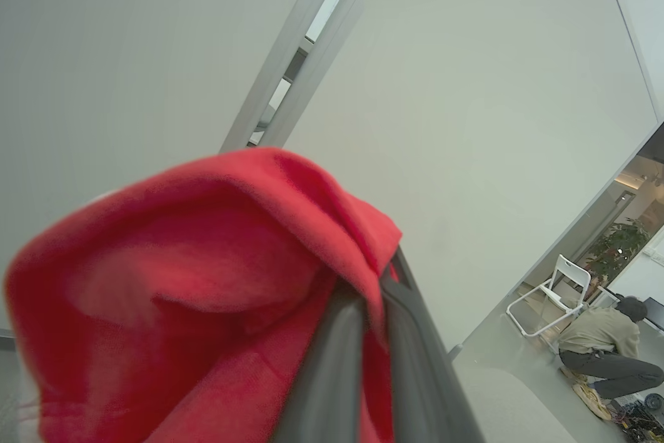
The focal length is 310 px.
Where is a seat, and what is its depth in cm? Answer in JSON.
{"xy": [568, 268], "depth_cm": 244.8}
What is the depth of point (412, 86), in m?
0.569
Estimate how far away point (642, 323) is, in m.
2.807
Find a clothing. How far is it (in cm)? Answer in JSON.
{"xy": [632, 375], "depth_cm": 195.8}
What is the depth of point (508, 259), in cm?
101.3
